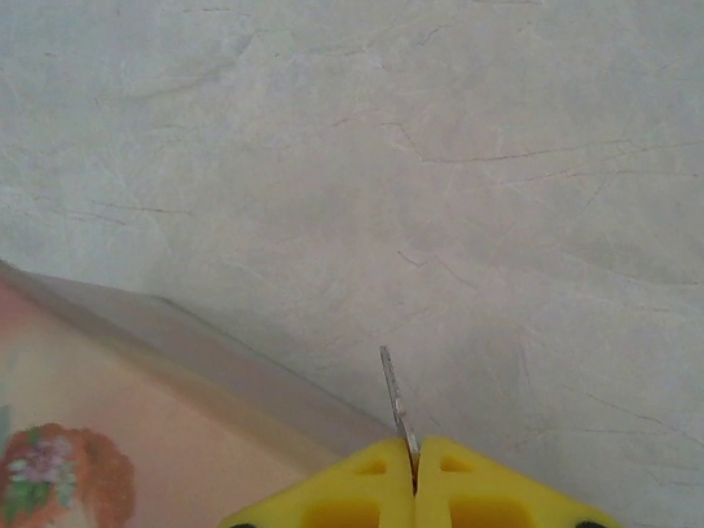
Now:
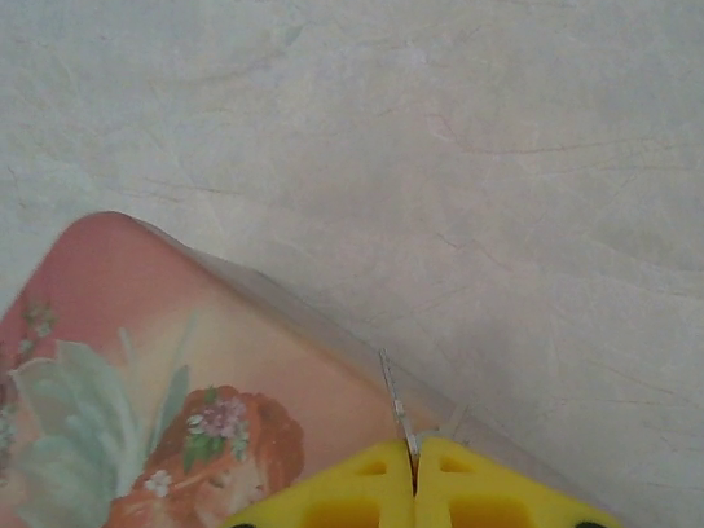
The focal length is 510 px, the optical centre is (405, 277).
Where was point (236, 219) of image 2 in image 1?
[184, 240]
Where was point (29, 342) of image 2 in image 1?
out of view
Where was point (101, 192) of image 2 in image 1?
[46, 215]
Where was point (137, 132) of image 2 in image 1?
[84, 152]
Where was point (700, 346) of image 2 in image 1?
[686, 367]
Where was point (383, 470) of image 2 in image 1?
on the gripper
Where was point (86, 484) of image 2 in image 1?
out of view
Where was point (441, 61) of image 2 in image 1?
[399, 66]
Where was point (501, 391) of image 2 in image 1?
[468, 421]
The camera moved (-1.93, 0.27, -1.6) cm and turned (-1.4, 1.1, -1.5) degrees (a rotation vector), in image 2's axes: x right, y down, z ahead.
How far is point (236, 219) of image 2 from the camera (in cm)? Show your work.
Same point in image 1: (184, 240)
Lens distortion: small
Without the rotation = (184, 240) rotated by (1.4, -1.1, 1.5) degrees = (173, 221)
Parallax in x = 173 − 236 = -63 px
Pixels from centre = 173 − 405 = -232 px
Depth = (focal length × move right − pixels from centre × move ahead) ÷ parallax = (510 × (-1.93) − (-232) × (-1.6)) ÷ (-63) = (-984.3 − 371.2) ÷ (-63) = -1355.5 ÷ (-63) = 21.5 cm
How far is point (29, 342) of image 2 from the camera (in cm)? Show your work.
Same point in image 1: out of view, so can't triangulate
Estimated depth ≈ 13.0 cm
